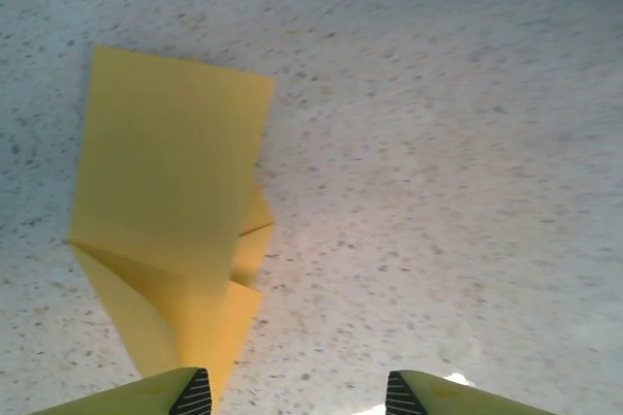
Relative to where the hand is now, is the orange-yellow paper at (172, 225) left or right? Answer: left
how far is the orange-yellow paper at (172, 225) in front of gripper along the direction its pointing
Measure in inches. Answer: 4.8
